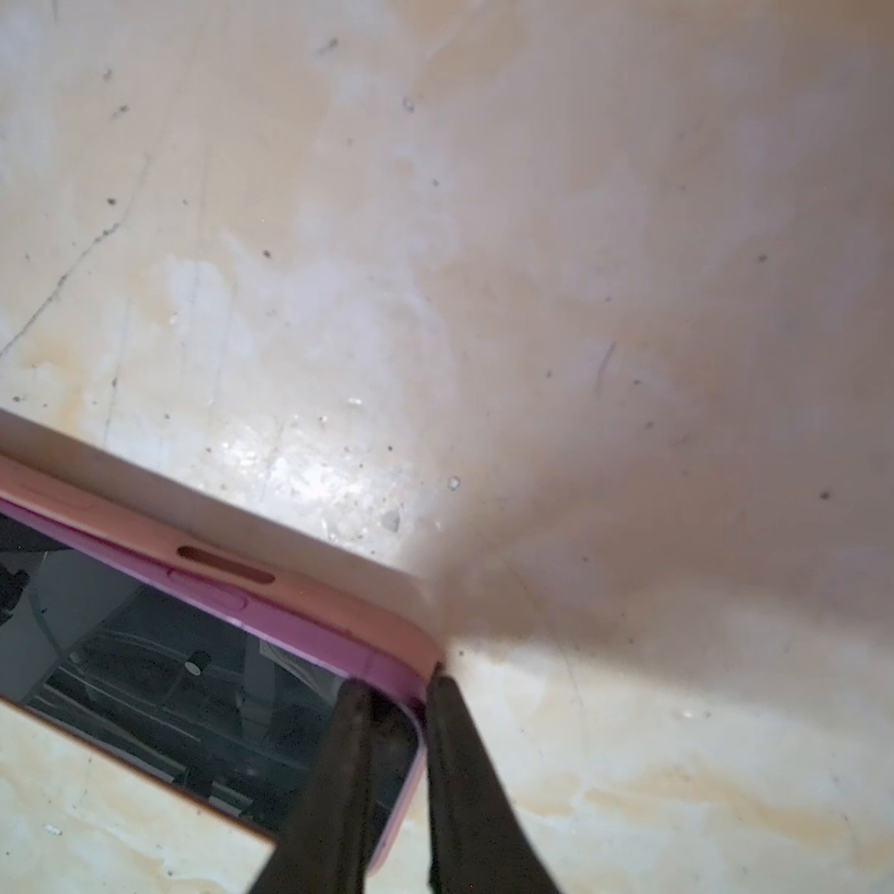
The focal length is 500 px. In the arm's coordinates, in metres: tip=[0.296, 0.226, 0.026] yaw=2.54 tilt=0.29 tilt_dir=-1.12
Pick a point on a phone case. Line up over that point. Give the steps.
Phone case: at (316, 612)
Spot straight below the gripper: (395, 717)
Offset right in the picture ~ -0.018 m
Offset up in the picture ~ 0.013 m
Picture right, in the arm's axes = (cos(yaw), sin(yaw)) = (cos(2.54), sin(2.54)) = (-0.824, 0.566)
Picture up, in the arm's axes = (-sin(yaw), cos(yaw)) = (-0.566, -0.824)
Move = offset right * picture right + offset up * picture up = -0.018 * (-0.824, 0.566) + 0.013 * (-0.566, -0.824) = (0.007, -0.021) m
Target = tip + move = (0.296, 0.226) + (0.007, -0.021) = (0.303, 0.205) m
Distance to move = sqrt(0.007**2 + (-0.021)**2) = 0.022 m
Lined up before the move (within 0.02 m)? 0.022 >= 0.02, so no
